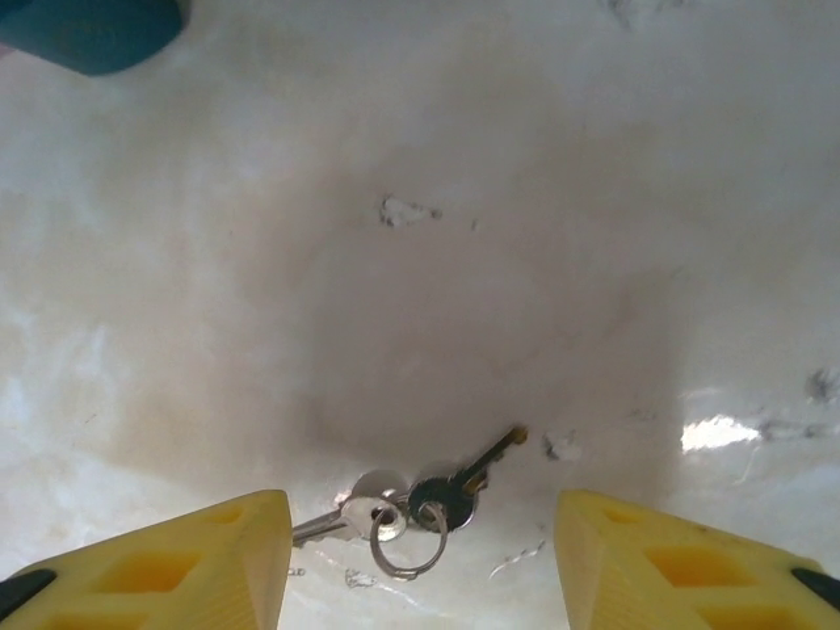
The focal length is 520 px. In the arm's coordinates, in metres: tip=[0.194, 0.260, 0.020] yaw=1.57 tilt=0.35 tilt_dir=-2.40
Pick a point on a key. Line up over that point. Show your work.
Key: pixel (444, 494)
Where the gripper would land: (437, 481)
Error right in the image ≈ 0.002 m
Error up in the image ≈ -0.003 m
Image right, in the arm's axes = (cos(yaw), sin(yaw)) = (cos(1.57), sin(1.57)) = (0.001, 1.000)
Image up, in the arm's axes = (-sin(yaw), cos(yaw)) = (-1.000, 0.001)
Move = error right * image right + error up * image up = 0.002 * (0.001, 1.000) + (-0.003) * (-1.000, 0.001) = (0.003, 0.002) m
Goal = tip + move = (0.194, 0.260) + (0.003, 0.002) = (0.197, 0.262) m
Length of the move = sqrt(0.003^2 + 0.002^2) = 0.004 m
Lined up already (within 0.02 m)? 0.004 < 0.02, so yes
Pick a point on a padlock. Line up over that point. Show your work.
Padlock: pixel (85, 29)
Where the gripper would land: (437, 481)
Error right in the image ≈ -0.059 m
Error up in the image ≈ 0.085 m
Image right, in the arm's axes = (cos(yaw), sin(yaw)) = (cos(1.57), sin(1.57)) = (0.001, 1.000)
Image up, in the arm's axes = (-sin(yaw), cos(yaw)) = (-1.000, 0.001)
Move = error right * image right + error up * image up = -0.059 * (0.001, 1.000) + 0.085 * (-1.000, 0.001) = (-0.085, -0.059) m
Goal = tip + move = (0.194, 0.260) + (-0.085, -0.059) = (0.109, 0.201) m
Length of the move = sqrt((-0.085)^2 + (-0.059)^2) = 0.103 m
Lined up already (within 0.02 m)? 0.103 >= 0.02, so no
